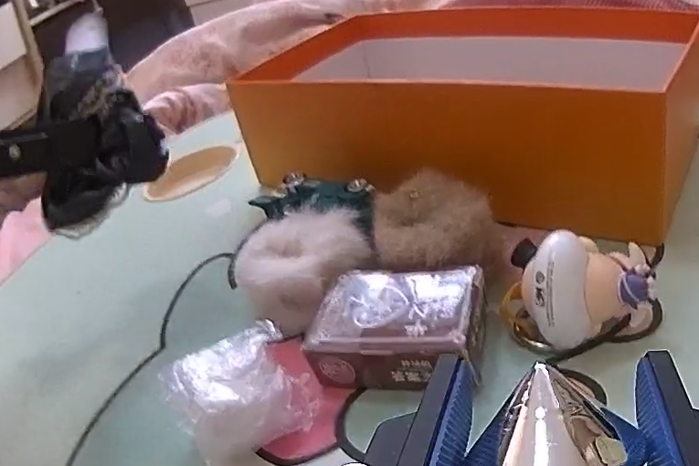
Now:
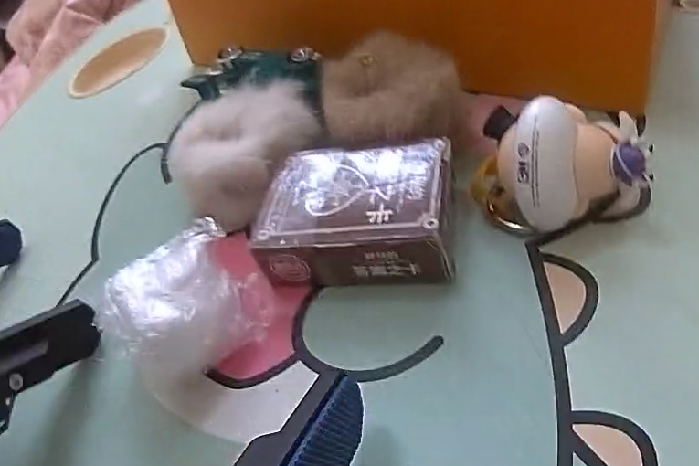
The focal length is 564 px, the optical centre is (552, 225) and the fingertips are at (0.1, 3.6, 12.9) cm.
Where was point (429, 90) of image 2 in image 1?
[464, 223]
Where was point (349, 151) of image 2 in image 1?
[394, 273]
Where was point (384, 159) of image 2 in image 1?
[423, 282]
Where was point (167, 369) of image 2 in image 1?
[222, 443]
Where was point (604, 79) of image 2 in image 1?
[622, 211]
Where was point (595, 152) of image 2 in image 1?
[604, 279]
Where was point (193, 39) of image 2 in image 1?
[260, 161]
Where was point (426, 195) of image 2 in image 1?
[456, 315]
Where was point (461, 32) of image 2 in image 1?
[500, 166]
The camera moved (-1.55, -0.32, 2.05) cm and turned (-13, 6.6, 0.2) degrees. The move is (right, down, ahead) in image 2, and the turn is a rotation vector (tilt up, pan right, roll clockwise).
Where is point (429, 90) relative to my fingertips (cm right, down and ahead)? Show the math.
In image 1: (464, 223)
Lens distortion: too large to triangulate
Estimated depth ≈ 16.9 cm
Right of the camera ≈ -3.8 cm
Down from the camera ≈ -4.2 cm
Offset = (right, down, depth) - fingertips = (-3.8, -4.2, 16.9) - (0.1, 3.6, 12.9) = (-3.9, -7.8, 4.0) cm
Between the fingers? no
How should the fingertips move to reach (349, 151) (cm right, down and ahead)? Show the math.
In image 1: (394, 273)
Lens distortion: too large to triangulate
Estimated depth ≈ 16.2 cm
Right of the camera ≈ -6.1 cm
Down from the camera ≈ -2.2 cm
Offset = (right, down, depth) - fingertips = (-6.1, -2.2, 16.2) - (0.1, 3.6, 12.9) = (-6.2, -5.8, 3.3) cm
Between the fingers? no
